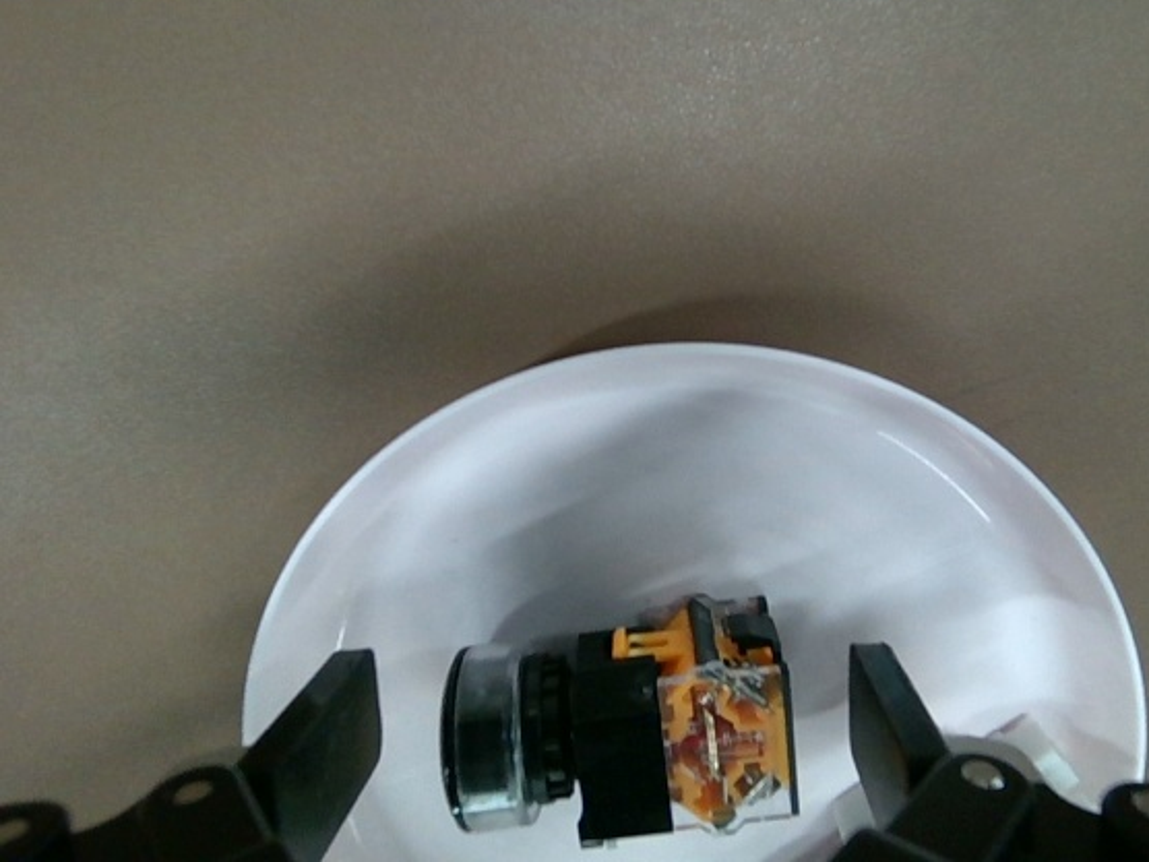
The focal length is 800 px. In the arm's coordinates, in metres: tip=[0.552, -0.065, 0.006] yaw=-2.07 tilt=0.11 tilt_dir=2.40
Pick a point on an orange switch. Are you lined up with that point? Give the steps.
Orange switch: at (620, 745)
Where the gripper would land: (613, 660)
Offset right in the picture ≈ 0.003 m
Offset up in the picture ≈ -0.008 m
Picture right, in the arm's axes = (cos(yaw), sin(yaw)) = (cos(-2.07), sin(-2.07)) = (-0.479, -0.878)
Picture up, in the arm's axes = (-sin(yaw), cos(yaw)) = (0.878, -0.479)
Move = offset right × picture right + offset up × picture up = 0.003 × (-0.479, -0.878) + (-0.008) × (0.878, -0.479) = (-0.008, 0.001) m
Target = tip + move = (0.552, -0.065) + (-0.008, 0.001) = (0.544, -0.064) m
Distance to move = √((-0.008)² + 0.001²) = 0.008 m
Lined up (within 0.02 m)? 0.008 < 0.02, so yes
